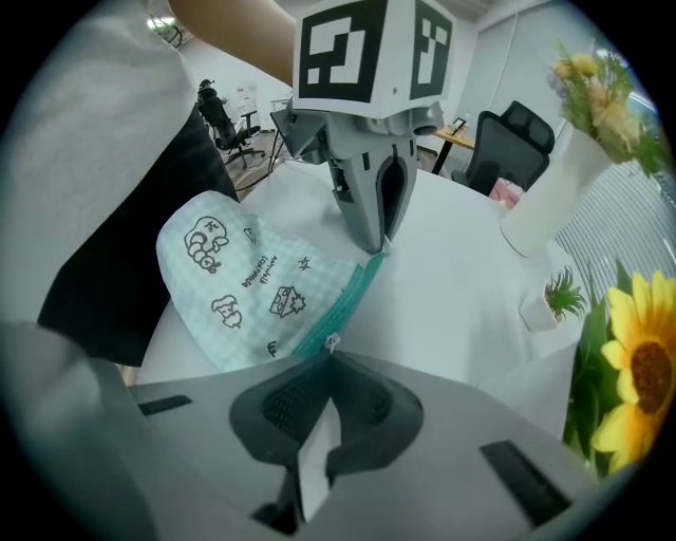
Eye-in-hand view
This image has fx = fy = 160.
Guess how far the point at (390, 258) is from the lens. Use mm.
The point at (390, 258) sits 179 mm from the camera.
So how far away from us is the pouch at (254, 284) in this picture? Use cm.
The pouch at (254, 284) appears at a camera distance of 11.6 cm.
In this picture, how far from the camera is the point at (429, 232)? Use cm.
Along the camera's viewing axis, the point at (429, 232) is 20.3 cm out.
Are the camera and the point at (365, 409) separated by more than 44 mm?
Yes
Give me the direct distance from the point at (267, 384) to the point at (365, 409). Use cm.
The Euclidean distance from the point at (267, 384) to the point at (365, 409) measures 5.3 cm.
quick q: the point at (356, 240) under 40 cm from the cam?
Yes
